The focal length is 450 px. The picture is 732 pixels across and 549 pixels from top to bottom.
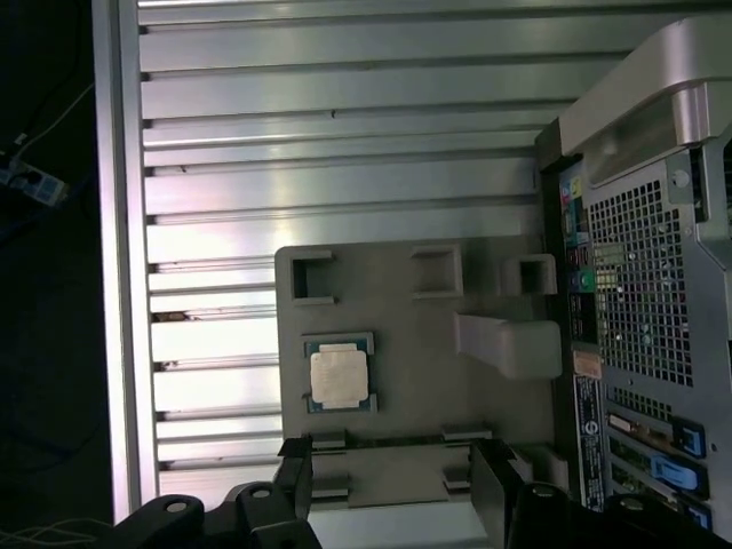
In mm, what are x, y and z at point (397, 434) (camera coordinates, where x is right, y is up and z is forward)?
(25, -122, 359)

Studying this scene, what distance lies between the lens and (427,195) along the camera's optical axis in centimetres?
37.1

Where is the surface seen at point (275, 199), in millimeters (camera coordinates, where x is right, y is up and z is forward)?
(-74, 66, 368)

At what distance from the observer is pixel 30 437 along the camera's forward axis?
1.13m

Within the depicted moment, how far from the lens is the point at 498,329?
23.5cm

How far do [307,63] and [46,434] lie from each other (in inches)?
47.90

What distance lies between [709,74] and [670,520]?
0.676 ft

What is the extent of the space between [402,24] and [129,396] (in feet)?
1.24

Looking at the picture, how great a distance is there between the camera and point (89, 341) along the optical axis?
3.735 feet

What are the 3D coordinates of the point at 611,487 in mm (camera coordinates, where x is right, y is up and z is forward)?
(188, -159, 342)

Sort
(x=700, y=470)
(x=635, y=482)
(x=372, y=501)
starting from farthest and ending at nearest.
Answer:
(x=372, y=501) → (x=635, y=482) → (x=700, y=470)

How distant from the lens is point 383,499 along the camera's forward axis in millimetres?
358

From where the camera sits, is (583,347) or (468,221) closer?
(583,347)

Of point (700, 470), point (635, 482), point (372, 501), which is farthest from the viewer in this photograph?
point (372, 501)

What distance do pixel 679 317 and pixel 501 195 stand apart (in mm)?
174

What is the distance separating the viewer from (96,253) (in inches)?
45.10

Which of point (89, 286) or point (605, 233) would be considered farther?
point (89, 286)

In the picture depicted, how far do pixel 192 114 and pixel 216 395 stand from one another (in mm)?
229

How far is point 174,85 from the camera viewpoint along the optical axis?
1.212 feet

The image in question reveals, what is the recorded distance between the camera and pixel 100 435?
3.721 feet

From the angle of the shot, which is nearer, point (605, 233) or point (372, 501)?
point (605, 233)

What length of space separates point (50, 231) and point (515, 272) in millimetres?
1228

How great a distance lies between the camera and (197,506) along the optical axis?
0.10 metres
